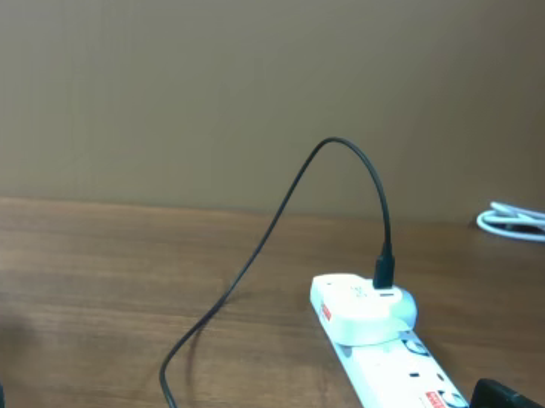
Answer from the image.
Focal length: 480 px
sensor-to-spot at (416, 42) distance: 0.57 m
the spot at (251, 269) distance to camera: 0.50 m
camera-nearest of the spot at (542, 160) and the spot at (123, 0): the spot at (123, 0)
d(the spot at (373, 94), the spot at (123, 0)): 0.31 m
the spot at (51, 254) z distance from camera: 0.49 m
3D dist the spot at (251, 269) to the spot at (416, 42): 0.32 m
